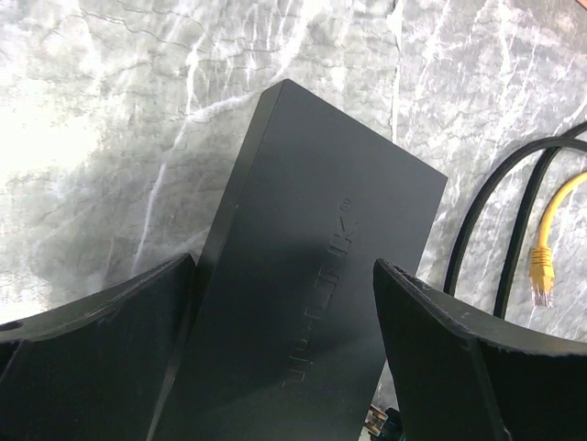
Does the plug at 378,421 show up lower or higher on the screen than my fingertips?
lower
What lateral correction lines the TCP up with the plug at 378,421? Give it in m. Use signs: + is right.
0.054
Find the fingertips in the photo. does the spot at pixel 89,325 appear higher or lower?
lower
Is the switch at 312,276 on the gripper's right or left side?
right
